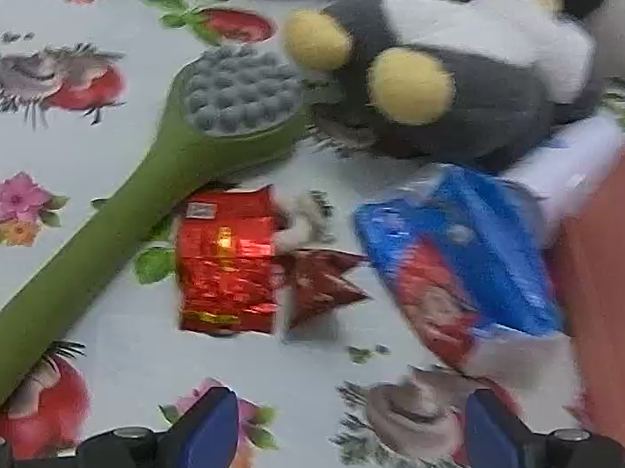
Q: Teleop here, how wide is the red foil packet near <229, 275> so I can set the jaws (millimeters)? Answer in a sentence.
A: The red foil packet near <229, 275> measures 56 mm across.
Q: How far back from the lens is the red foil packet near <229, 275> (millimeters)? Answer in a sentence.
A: The estimated depth of the red foil packet near <229, 275> from the camera is 365 mm.
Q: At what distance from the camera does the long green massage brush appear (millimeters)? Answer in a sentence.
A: From the lens, the long green massage brush is about 417 mm away.
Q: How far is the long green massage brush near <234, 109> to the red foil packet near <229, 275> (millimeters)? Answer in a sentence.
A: Going straight from the long green massage brush near <234, 109> to the red foil packet near <229, 275> covers 118 mm.
